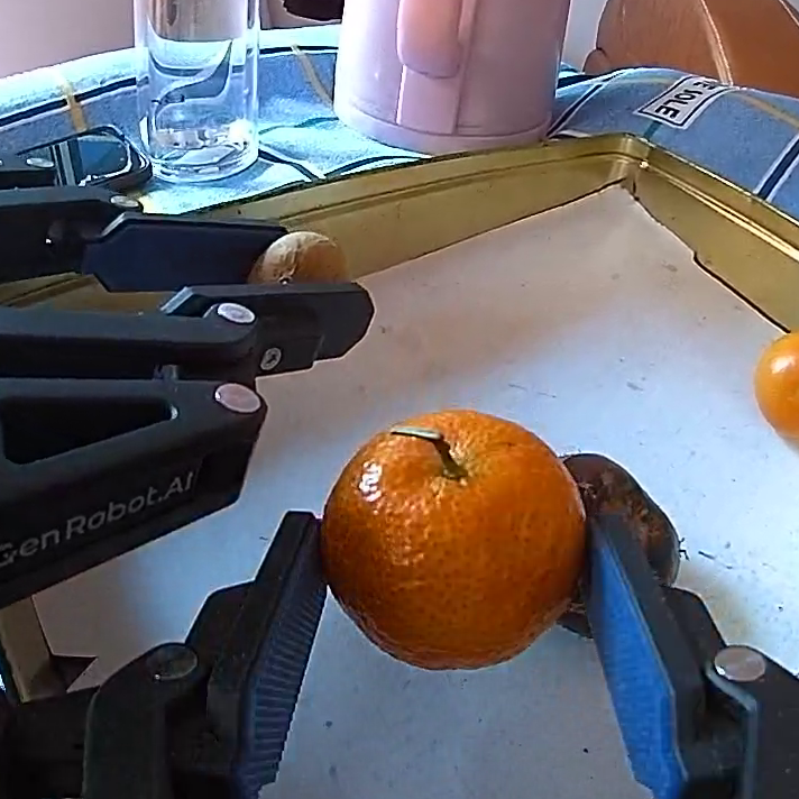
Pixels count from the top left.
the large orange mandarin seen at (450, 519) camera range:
10 cm
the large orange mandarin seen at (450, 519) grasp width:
4 cm
